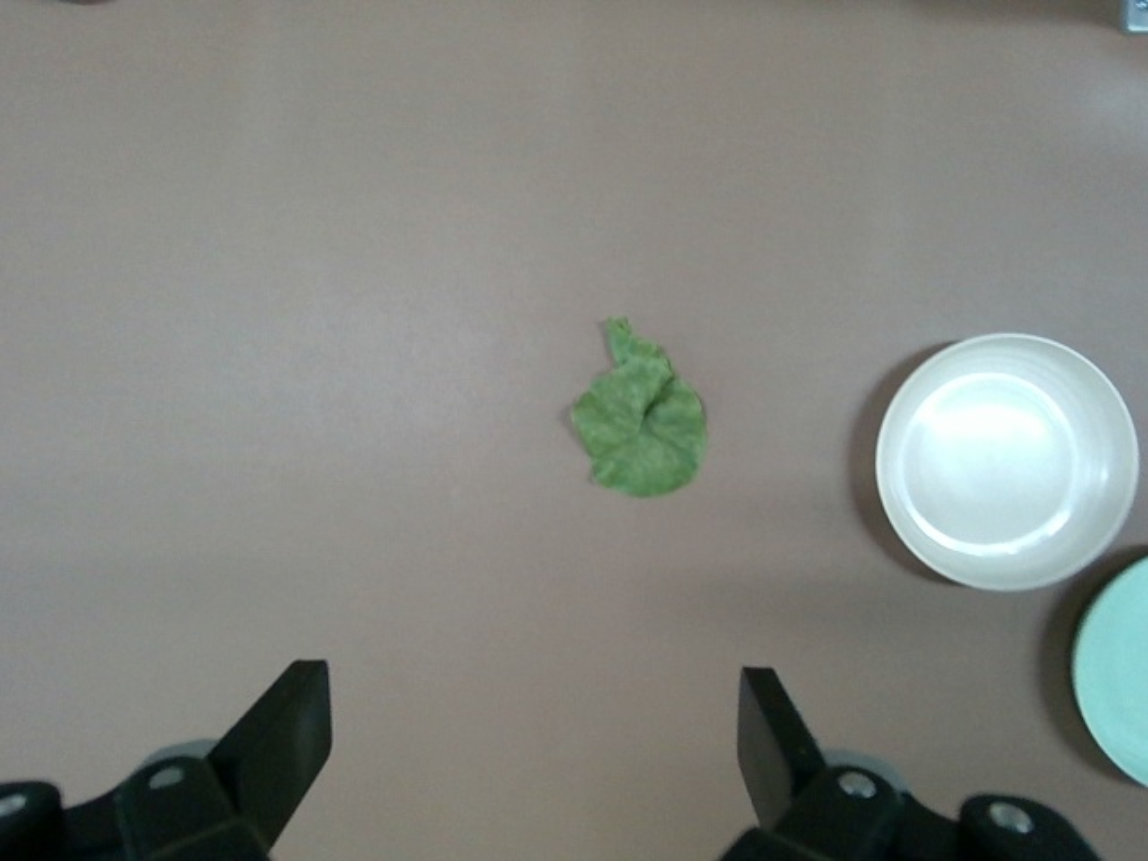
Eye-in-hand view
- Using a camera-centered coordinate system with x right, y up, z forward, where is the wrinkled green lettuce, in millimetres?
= (47, 14, 551)
